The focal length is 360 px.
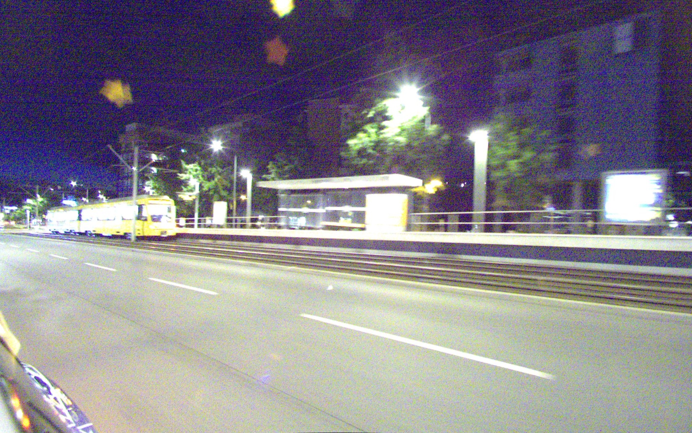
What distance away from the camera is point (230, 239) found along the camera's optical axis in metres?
26.3

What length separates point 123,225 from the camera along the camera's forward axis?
3150cm

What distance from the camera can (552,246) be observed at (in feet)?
39.5

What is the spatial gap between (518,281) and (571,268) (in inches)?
143

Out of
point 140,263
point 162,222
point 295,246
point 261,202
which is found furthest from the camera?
point 261,202

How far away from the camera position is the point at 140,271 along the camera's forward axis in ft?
36.7

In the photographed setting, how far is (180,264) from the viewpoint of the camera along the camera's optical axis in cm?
1296

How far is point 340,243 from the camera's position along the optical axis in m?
19.2

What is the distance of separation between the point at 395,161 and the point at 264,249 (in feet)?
54.8

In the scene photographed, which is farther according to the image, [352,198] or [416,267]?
[352,198]

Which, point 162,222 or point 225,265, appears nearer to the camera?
point 225,265

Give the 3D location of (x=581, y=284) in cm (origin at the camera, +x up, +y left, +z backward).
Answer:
(-148, -532, -796)

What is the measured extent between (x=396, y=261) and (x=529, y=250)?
5064 mm

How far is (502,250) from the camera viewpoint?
541 inches

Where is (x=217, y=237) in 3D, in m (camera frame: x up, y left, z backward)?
(-1.69, 9.47, -27.61)

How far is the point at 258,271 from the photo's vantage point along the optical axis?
10527 millimetres

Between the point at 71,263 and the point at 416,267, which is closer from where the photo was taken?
the point at 416,267

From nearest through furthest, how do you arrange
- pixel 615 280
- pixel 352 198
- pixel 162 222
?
pixel 615 280, pixel 162 222, pixel 352 198

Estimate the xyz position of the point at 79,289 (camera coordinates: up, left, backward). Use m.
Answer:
(-1.64, 5.94, -8.17)

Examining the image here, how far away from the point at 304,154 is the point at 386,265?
1086 inches

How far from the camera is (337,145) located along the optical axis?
62511 mm

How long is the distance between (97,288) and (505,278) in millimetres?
9855

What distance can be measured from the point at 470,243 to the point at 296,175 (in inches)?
1215
